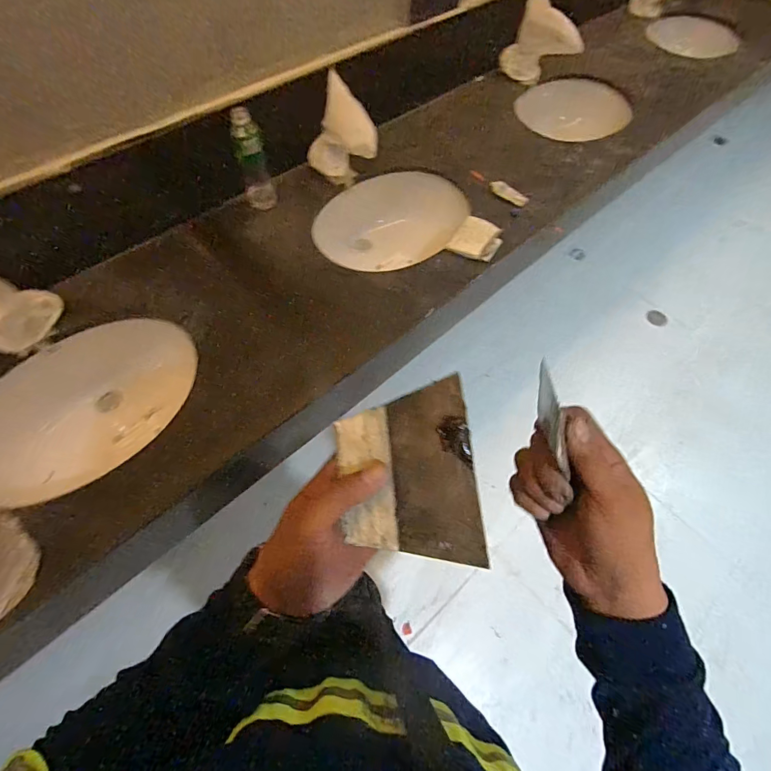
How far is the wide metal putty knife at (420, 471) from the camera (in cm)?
25.5
